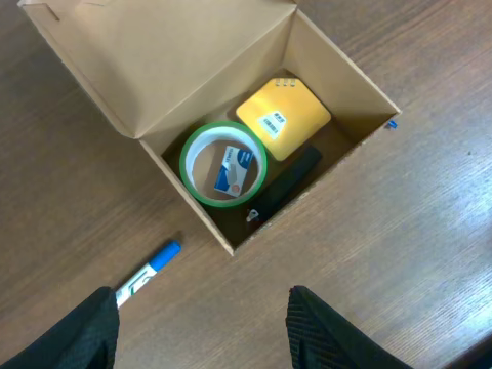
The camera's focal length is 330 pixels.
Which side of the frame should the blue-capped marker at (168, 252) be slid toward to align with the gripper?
right
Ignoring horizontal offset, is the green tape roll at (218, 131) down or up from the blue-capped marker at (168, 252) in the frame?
up
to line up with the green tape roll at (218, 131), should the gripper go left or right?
right
